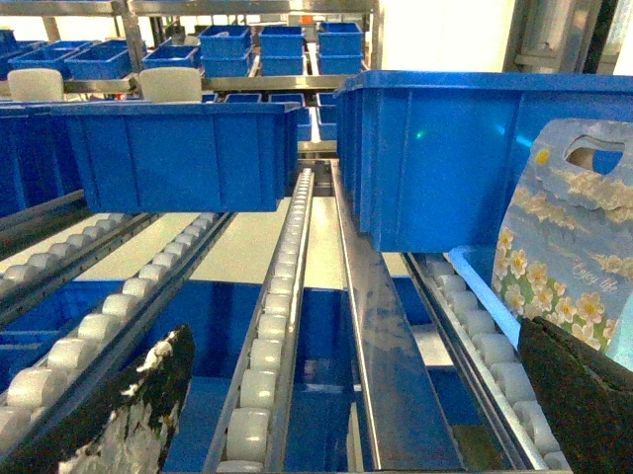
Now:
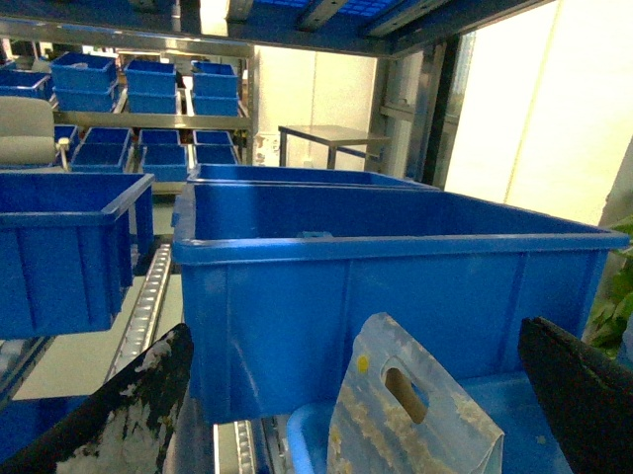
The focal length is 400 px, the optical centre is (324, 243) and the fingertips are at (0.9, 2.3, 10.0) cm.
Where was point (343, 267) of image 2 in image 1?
[513, 104]
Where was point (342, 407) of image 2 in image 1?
[515, 208]
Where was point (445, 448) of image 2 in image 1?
out of view
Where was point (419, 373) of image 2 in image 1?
[611, 137]
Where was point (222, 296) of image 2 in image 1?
[400, 125]
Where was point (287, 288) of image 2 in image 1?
[459, 121]
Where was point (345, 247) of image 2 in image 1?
[519, 78]
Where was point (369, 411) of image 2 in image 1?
[548, 193]
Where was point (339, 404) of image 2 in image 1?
[512, 208]
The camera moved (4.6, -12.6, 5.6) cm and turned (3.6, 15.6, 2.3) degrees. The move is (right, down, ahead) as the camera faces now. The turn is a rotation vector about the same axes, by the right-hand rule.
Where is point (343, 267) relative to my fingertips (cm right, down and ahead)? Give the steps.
In image 1: (513, 104)
Lens distortion: small
Corrected for the turn = (513, 104) rotated by (-3.6, -15.6, -2.3) degrees = (386, 137)
Parallax in y = 137 - 267 = -130 px
Pixels from centre = 137 - 243 = -106 px
Depth = (focal length * move down - pixels from centre * move ahead) / parallax = (400 * (-12.6) - (-106) * 5.6) / (-130) = (-5040 - (-593.6)) / (-130) = -4446.4 / (-130) = 34.2 cm
Right of the camera = (x - centre x) * depth / focal length = (343 - 324) * 34.2 / 400 = 1.6 cm
Down from the camera = (y - centre y) * depth / focal length = (267 - 243) * 34.2 / 400 = 2.1 cm
From the fingertips = (right, down, depth) - fingertips = (1.6, 2.1, 34.2) - (0.9, 2.3, 10.0) = (0.7, -0.2, 24.2) cm
If I closed now, would that point be between the fingertips? no
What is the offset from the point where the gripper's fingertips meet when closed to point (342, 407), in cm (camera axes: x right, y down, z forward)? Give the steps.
In image 1: (515, 208)
Lens distortion: small
Corrected for the turn = (515, 208) rotated by (-3.6, -15.6, -2.3) degrees = (393, 230)
Parallax in y = 230 - 407 = -177 px
Pixels from centre = 230 - 243 = -13 px
Depth = (focal length * move down - pixels from centre * move ahead) / parallax = (400 * (-12.6) - (-13) * 5.6) / (-177) = (-5040 - (-72.8)) / (-177) = -4967.2 / (-177) = 28.1 cm
Right of the camera ~ 1.3 cm
Down from the camera ~ 11.7 cm
From the fingertips = (right, down, depth) - fingertips = (1.3, 11.7, 28.1) - (0.9, 2.3, 10.0) = (0.4, 9.4, 18.1) cm
If I closed now, would that point be between the fingertips? no
